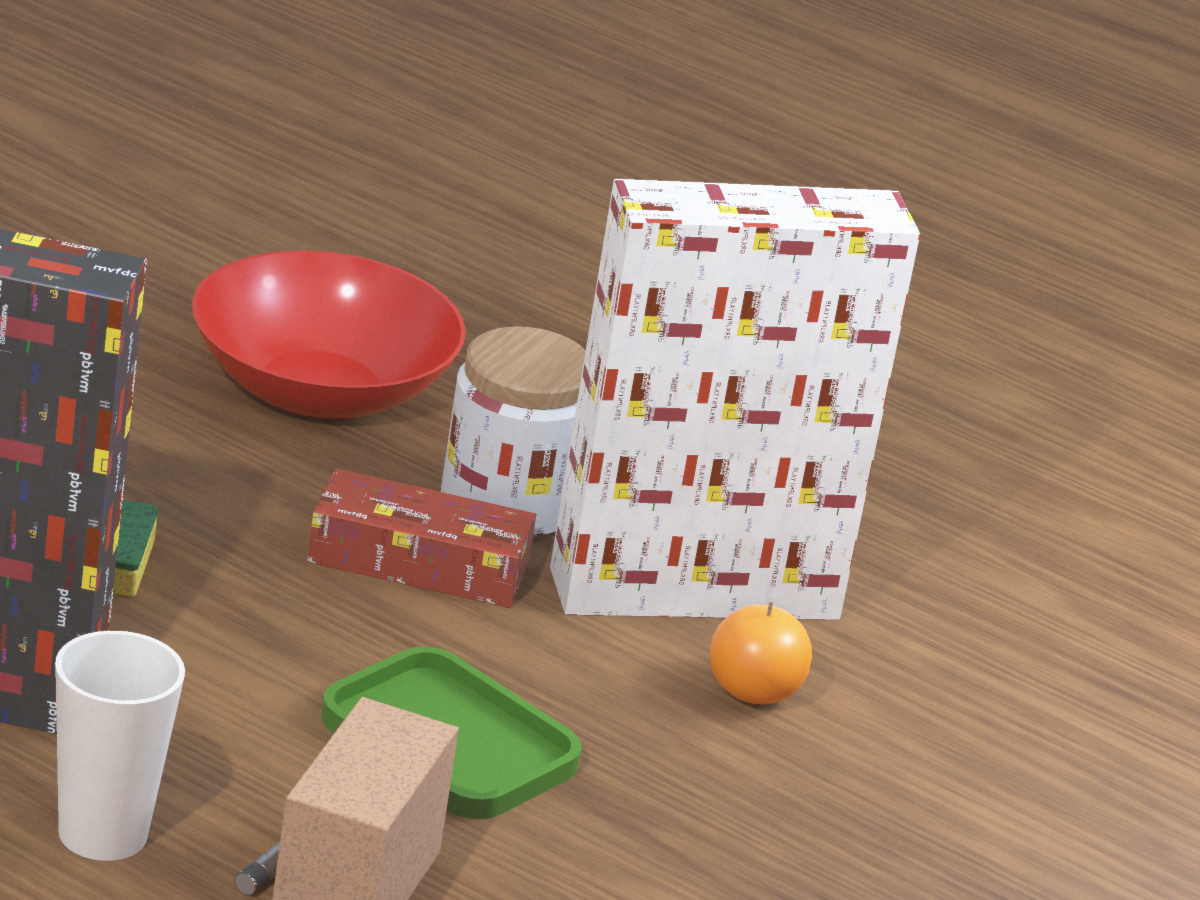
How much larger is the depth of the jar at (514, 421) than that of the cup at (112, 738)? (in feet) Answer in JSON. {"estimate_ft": 1.1}
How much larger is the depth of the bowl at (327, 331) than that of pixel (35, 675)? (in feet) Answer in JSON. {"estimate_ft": 1.5}
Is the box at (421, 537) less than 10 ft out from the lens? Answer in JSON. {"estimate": true}
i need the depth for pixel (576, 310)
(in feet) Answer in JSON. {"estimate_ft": 9.6}
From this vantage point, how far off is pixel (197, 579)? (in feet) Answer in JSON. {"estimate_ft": 8.5}
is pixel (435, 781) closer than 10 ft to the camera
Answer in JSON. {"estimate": true}
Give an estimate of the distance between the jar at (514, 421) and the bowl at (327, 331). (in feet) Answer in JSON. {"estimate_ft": 0.9}
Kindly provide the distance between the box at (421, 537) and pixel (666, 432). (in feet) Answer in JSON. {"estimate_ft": 0.6}
